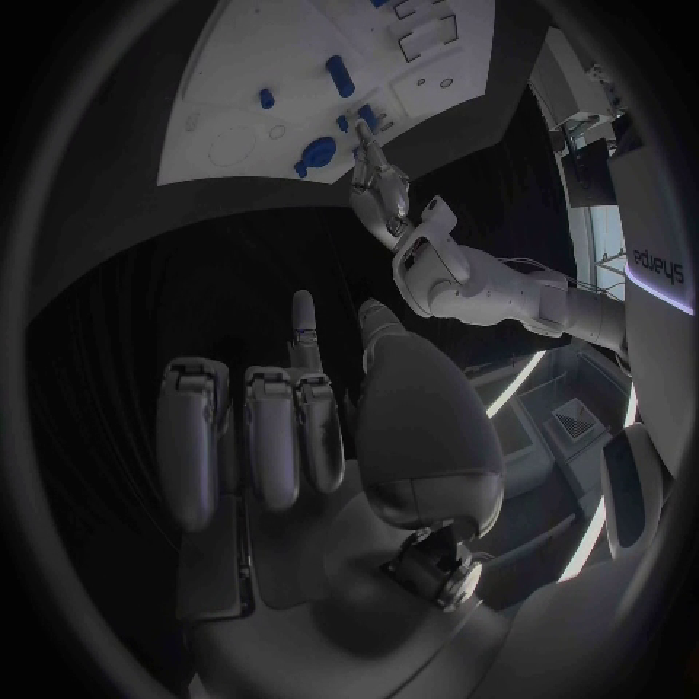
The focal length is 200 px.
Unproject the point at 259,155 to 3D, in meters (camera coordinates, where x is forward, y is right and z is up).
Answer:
(0.213, -0.123, 0.224)

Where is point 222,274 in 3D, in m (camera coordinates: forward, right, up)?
(0.634, -0.467, 0.225)

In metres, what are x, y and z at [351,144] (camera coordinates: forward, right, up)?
(0.293, 0.012, 0.308)

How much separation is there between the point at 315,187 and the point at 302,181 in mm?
67

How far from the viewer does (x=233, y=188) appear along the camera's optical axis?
25.6 cm

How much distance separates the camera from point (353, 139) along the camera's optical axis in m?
0.276

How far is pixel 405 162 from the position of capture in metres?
0.458

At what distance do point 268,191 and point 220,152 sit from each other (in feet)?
0.560

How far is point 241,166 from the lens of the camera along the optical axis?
213 mm

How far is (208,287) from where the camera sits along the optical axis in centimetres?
61.3

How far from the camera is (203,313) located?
617 millimetres

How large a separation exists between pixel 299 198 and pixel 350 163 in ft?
0.474

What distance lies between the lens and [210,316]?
0.631 m

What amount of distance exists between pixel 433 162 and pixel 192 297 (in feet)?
3.063

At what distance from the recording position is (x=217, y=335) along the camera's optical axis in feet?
2.142

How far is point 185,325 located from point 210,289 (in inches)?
5.70

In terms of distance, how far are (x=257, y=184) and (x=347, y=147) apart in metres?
0.177

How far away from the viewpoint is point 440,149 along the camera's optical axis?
16.43 inches
